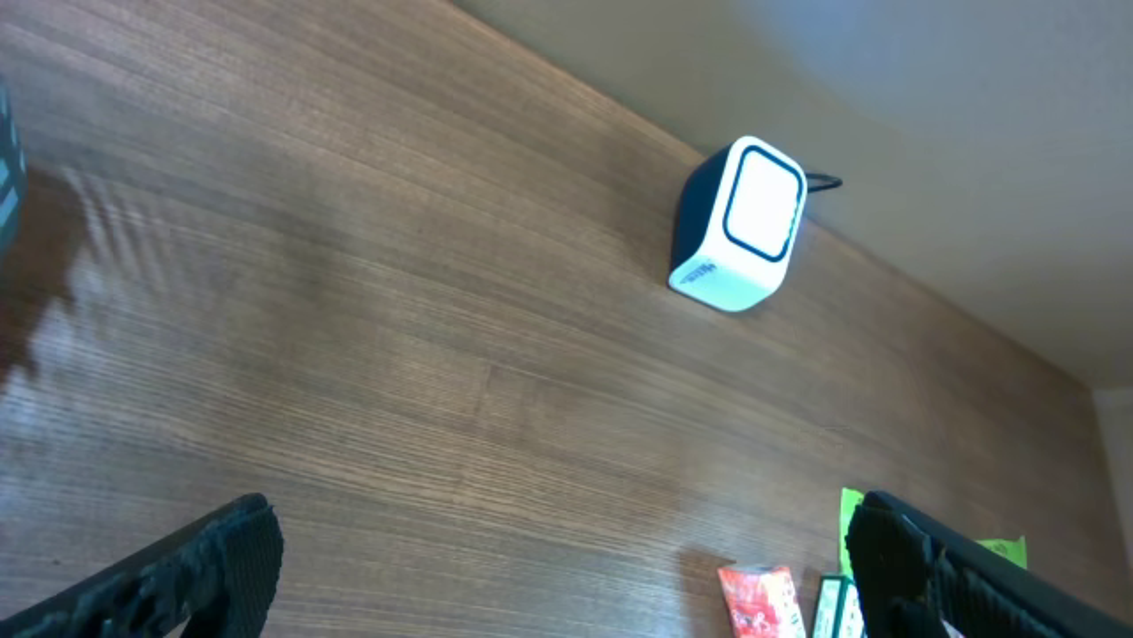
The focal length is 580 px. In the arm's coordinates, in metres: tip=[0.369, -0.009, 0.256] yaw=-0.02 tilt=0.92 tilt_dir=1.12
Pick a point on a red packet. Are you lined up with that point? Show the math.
Red packet: at (762, 599)
Spot straight below the gripper: (330, 526)
Gap right in the picture ≈ 0.285 m
Gap up in the picture ≈ -0.045 m
Picture right, in the arm's axes = (cos(yaw), sin(yaw)) = (cos(-0.02), sin(-0.02)) = (1.000, -0.020)
Picture up, in the arm's axes = (-sin(yaw), cos(yaw)) = (0.020, 1.000)
Move = gap right * picture right + gap up * picture up = 0.285 * (1.000, -0.020) + (-0.045) * (0.020, 1.000) = (0.284, -0.051) m
New position = tip + move = (0.369, -0.009) + (0.284, -0.051) = (0.653, -0.060) m
Length of the move = sqrt(0.284^2 + (-0.051)^2) = 0.289 m
Lined up (within 0.02 m)? 0.289 >= 0.02, so no
